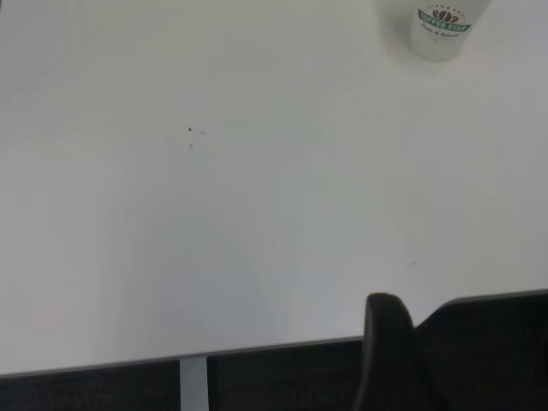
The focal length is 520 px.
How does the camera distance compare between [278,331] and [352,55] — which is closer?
[278,331]

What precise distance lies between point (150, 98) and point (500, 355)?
1.154 metres

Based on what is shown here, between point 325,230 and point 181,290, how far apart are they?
152mm

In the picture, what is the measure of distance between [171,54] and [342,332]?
369 mm

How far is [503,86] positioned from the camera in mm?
595

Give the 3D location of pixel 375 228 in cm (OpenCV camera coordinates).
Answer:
(9.5, 1.6, 52.2)

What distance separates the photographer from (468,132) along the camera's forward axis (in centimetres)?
57.0

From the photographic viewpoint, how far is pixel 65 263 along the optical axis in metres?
0.504

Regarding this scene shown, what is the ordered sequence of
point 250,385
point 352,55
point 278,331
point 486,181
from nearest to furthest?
point 278,331, point 486,181, point 352,55, point 250,385

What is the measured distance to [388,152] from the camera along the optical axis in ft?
1.833

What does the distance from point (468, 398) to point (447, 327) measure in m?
0.176

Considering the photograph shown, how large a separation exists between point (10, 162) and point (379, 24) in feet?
1.449

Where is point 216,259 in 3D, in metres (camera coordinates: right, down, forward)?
(-0.062, 0.046, 0.507)

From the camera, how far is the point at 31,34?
620mm

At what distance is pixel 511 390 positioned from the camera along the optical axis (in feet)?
4.339

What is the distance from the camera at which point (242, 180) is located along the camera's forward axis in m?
0.544

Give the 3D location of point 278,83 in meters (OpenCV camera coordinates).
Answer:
(-0.001, -0.146, 0.595)

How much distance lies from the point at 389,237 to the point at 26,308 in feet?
1.138

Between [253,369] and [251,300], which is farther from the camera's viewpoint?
[253,369]

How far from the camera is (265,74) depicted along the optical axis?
600mm

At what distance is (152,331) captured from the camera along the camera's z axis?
0.477 metres

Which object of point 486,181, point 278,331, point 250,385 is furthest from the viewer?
point 250,385

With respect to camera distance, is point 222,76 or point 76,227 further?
point 222,76
